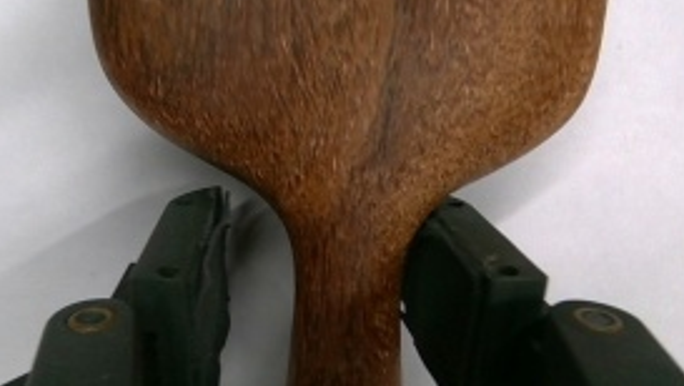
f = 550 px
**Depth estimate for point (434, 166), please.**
Approximately 7.8 cm.

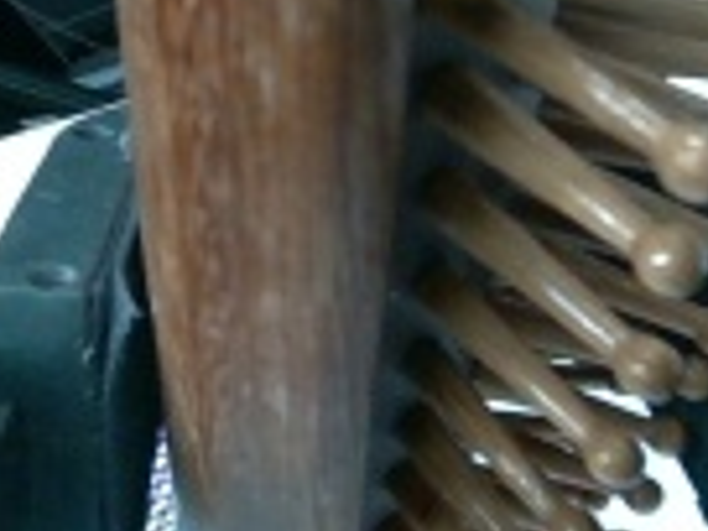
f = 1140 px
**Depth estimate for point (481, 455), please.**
Approximately 8.9 cm.

